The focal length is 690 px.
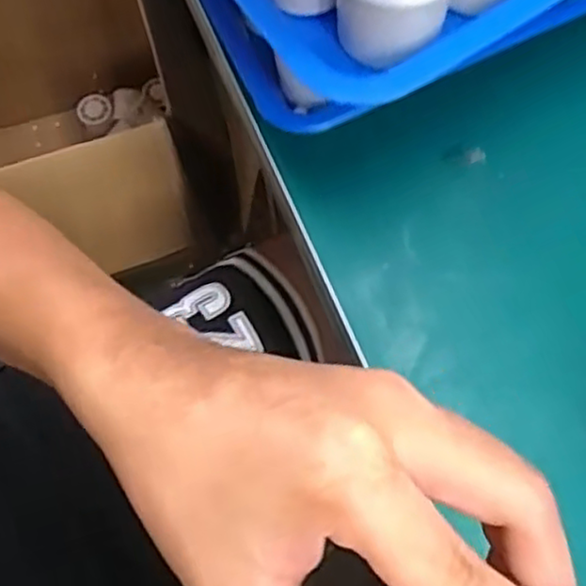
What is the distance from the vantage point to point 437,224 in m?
0.37

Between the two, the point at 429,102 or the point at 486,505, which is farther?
the point at 429,102

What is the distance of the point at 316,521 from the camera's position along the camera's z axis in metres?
0.18

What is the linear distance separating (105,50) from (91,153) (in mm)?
424

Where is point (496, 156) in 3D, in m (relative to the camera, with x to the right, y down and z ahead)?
(0.113, -0.077, 0.378)

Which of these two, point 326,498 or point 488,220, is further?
point 488,220

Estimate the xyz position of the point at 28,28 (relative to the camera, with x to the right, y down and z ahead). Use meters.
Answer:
(-0.420, -0.420, 1.051)

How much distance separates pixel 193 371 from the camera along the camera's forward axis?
215mm

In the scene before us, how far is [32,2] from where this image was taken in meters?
1.00

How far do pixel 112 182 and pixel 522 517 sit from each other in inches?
28.10

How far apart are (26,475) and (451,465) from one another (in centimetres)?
31.7

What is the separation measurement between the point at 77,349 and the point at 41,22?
38.49 inches

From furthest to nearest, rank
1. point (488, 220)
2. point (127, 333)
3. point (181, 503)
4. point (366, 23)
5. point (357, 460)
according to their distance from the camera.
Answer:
point (488, 220)
point (366, 23)
point (127, 333)
point (181, 503)
point (357, 460)

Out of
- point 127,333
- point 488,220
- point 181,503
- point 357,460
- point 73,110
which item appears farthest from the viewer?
point 73,110

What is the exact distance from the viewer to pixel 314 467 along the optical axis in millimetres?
180

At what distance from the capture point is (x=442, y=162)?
37.5 centimetres

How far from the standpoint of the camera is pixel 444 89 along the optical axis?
373mm

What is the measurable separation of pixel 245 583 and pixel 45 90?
1154 millimetres

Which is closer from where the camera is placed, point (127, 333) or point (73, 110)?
point (127, 333)

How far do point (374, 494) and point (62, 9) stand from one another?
3.406ft

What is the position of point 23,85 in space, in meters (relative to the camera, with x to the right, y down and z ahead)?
(-0.470, -0.363, 1.165)

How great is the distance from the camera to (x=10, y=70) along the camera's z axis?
113.4 centimetres

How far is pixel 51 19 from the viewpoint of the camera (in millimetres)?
1033
